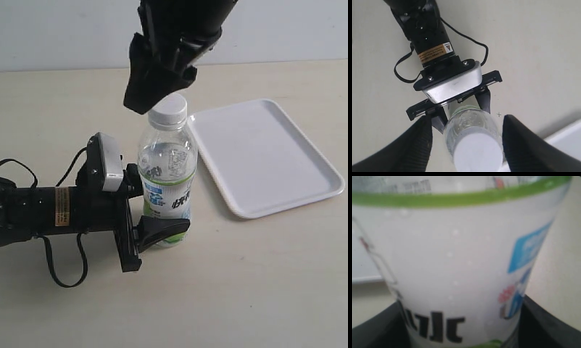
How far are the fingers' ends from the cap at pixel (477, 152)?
It's 26mm.

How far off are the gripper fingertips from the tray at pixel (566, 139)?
About 340mm from the tray at pixel (566, 139).

